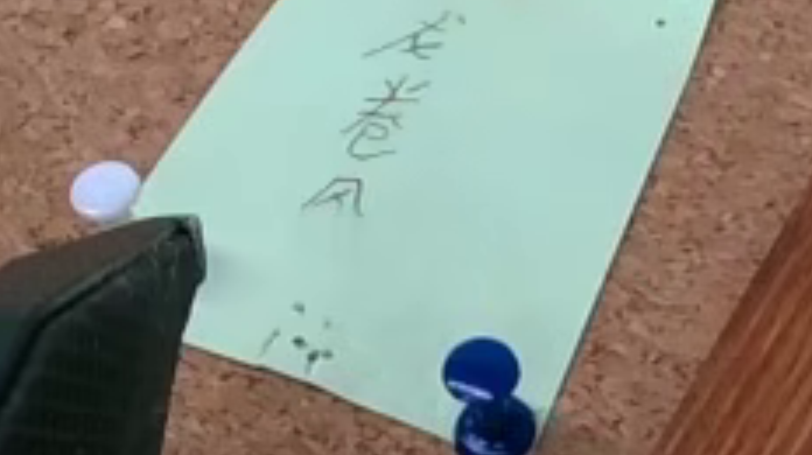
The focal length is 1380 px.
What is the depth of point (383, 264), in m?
0.142
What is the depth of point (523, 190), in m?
0.150
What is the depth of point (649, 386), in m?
0.135
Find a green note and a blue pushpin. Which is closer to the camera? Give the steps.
Green note: pixel (414, 166), depth ≈ 15.2 cm
Blue pushpin: pixel (498, 428), depth ≈ 12.6 cm
Depths: 12.6 < 15.2
Closer: blue pushpin
